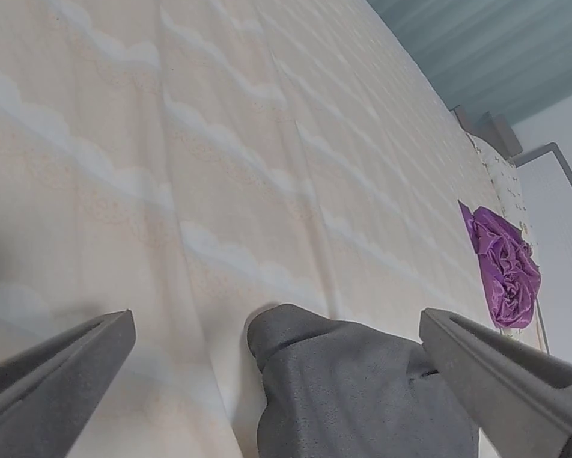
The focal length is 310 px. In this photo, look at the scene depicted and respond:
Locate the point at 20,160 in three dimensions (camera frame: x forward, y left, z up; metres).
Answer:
(0.102, 0.111, 0.024)

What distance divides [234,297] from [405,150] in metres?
0.44

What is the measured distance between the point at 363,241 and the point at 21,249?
26.0cm

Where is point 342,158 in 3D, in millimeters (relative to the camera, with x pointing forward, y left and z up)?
(312, -58, 71)

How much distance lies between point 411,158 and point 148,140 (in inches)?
18.50

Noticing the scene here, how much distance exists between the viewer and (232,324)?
0.16 metres

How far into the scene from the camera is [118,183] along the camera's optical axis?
13.5 centimetres

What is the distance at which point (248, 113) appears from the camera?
0.22 meters

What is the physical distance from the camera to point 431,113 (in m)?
0.90

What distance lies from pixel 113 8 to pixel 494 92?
213.8cm

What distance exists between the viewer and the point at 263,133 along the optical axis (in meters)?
0.23

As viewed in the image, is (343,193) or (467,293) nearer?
(343,193)

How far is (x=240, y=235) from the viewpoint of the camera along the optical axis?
7.27 inches

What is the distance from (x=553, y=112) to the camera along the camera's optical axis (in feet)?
5.10

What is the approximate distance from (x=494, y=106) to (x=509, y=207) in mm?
879

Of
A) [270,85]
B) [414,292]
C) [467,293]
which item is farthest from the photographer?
[467,293]

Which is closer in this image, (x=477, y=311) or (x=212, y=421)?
(x=212, y=421)

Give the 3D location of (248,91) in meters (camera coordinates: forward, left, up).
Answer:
(0.232, 0.030, 0.109)

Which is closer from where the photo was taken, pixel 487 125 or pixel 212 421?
pixel 212 421

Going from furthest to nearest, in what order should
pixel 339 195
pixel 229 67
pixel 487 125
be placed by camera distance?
pixel 487 125 → pixel 339 195 → pixel 229 67

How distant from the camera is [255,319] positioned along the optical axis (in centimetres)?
17.4

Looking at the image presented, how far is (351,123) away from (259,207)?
0.22m

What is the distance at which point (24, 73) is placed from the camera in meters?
0.11
